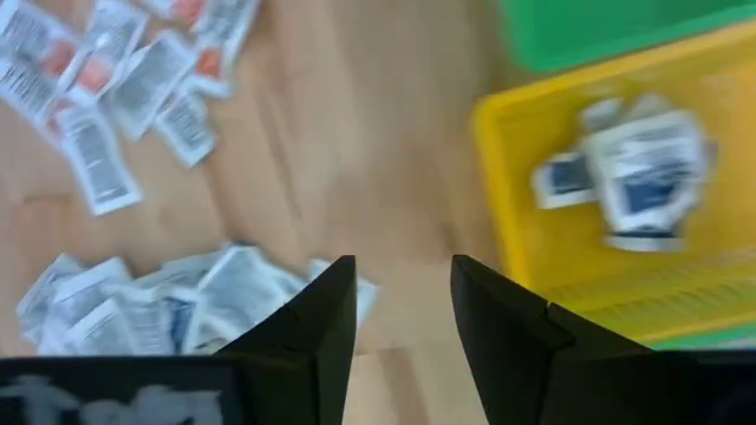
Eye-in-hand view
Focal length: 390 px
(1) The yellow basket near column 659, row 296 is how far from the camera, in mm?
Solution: Around 190 millimeters.
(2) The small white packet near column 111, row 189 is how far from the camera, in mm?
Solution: Around 230 millimeters.
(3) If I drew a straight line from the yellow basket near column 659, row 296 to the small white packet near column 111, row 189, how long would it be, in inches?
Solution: It comes to 12 inches.
